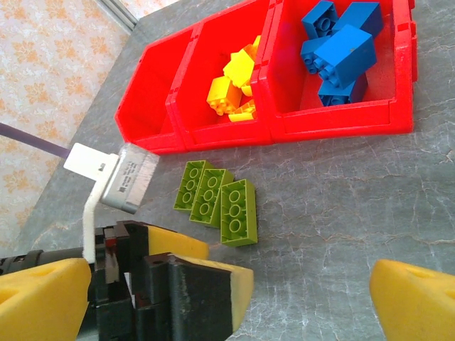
Q1. If someone viewed this photo upside down, would the green lego @ (239, 229) look lower than the blue lego @ (364, 15) to them?
A1. no

Q2. If you crop this photo from the bottom edge upward, is the green lego @ (239, 229) the last of the two to be cut away, compared with the small blue brick @ (318, 23)?
A2. no

Q3. To separate the blue lego @ (364, 15) from the green lego @ (239, 229) by inserting the gripper between them, on which side of the green lego @ (239, 229) does it enter in the image, right or left?
A3. right

Q4. A vertical line sweeps across the photo from left to right. Which does it reach last, the small blue brick @ (318, 23) or the green lego @ (239, 229)?
A4. the small blue brick

